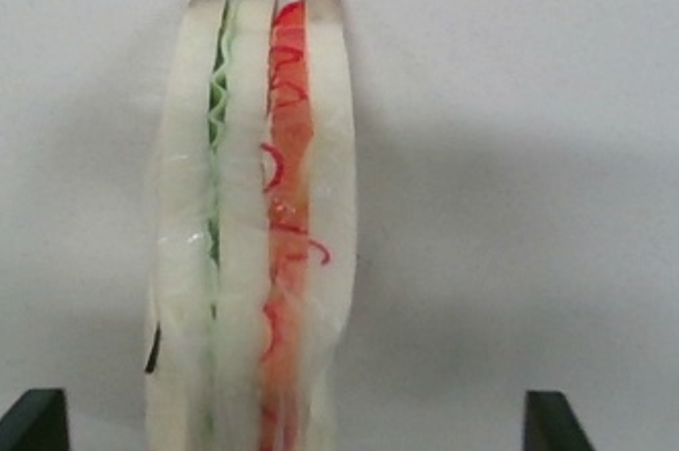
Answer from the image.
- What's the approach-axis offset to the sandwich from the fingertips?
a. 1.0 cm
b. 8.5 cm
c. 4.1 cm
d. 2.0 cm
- d. 2.0 cm
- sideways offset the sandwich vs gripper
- left: 1.3 cm
